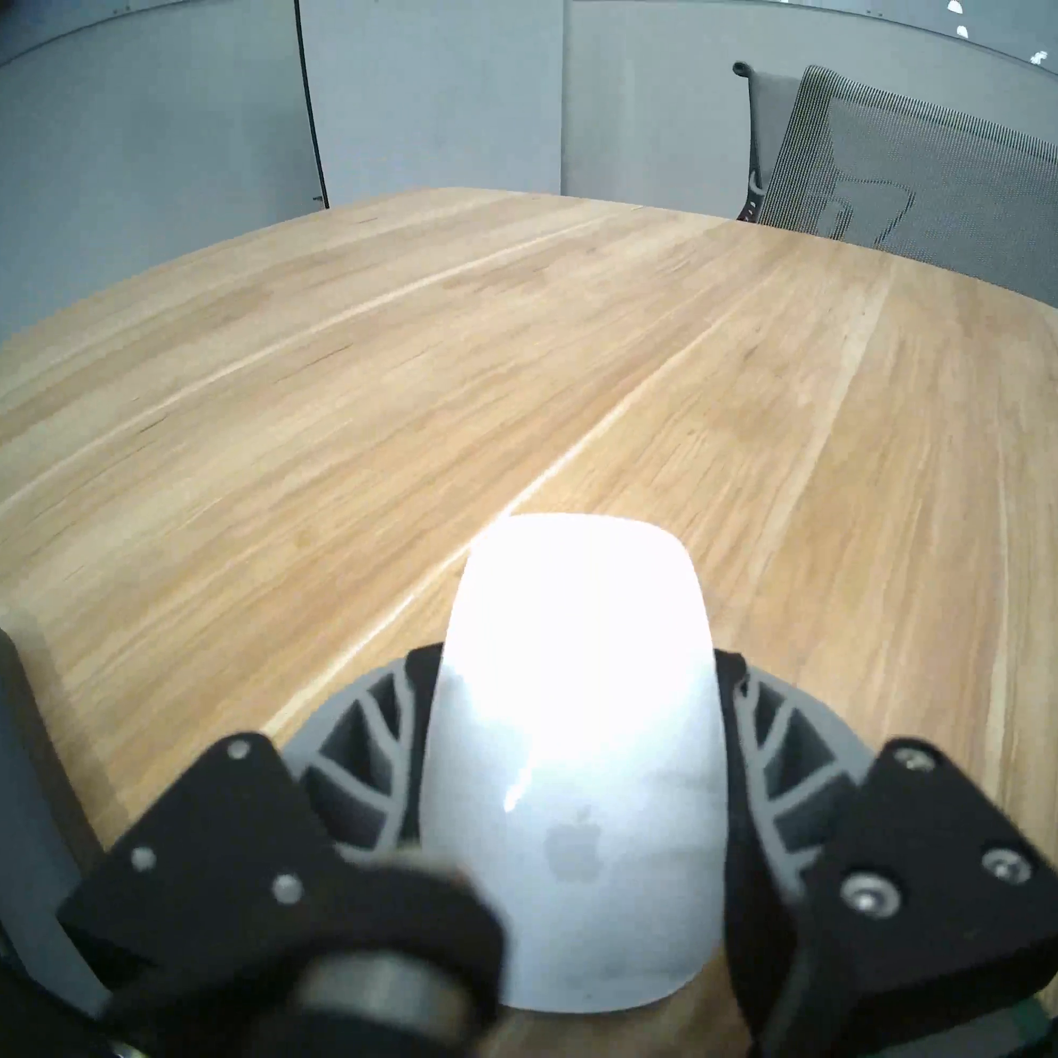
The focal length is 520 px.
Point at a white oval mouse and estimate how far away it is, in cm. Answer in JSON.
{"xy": [576, 740], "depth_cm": 9.1}
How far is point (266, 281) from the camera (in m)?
0.372
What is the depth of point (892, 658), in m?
0.146
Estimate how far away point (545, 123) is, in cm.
209.2
